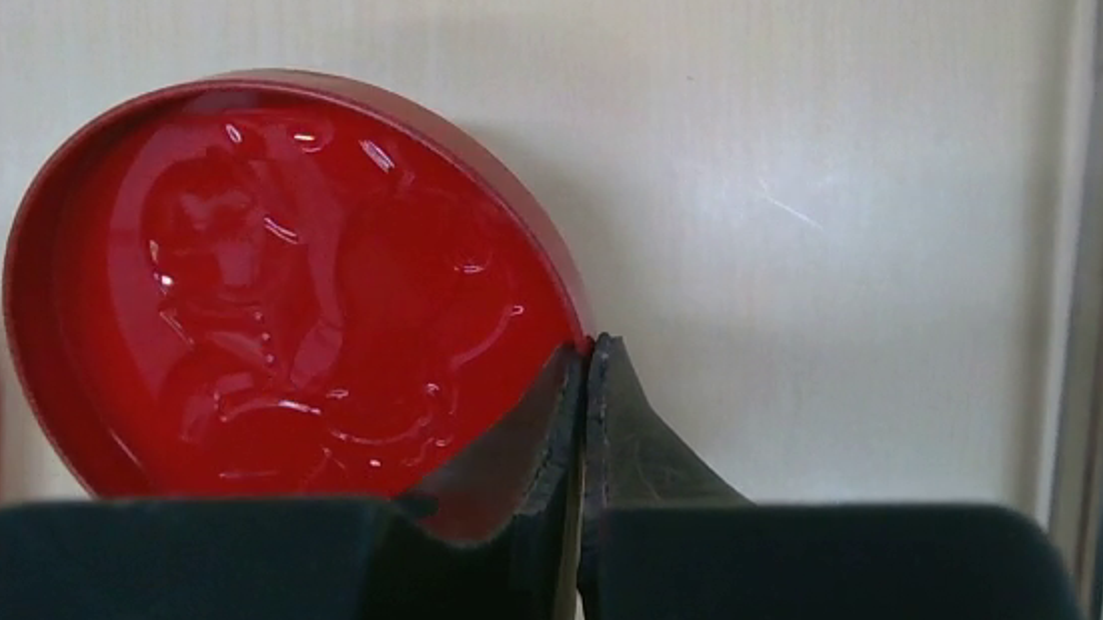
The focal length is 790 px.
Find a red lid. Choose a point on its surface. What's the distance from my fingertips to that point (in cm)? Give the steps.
Where the fingertips would meet: pixel (590, 360), depth ≈ 14.9 cm
Red lid: pixel (283, 287), depth ≈ 15.1 cm
Forward = object depth - fingertip depth = 15.1 - 14.9 = 0.2 cm
Right of the fingertips ≈ -5.9 cm
Down from the fingertips ≈ -1.4 cm
Straight-line distance = √(forward² + right² + down²) = √(0.2² + (-5.9)² + (-1.4)²) = 6.1 cm
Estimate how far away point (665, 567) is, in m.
0.032
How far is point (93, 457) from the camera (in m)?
0.156
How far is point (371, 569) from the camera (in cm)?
3.3
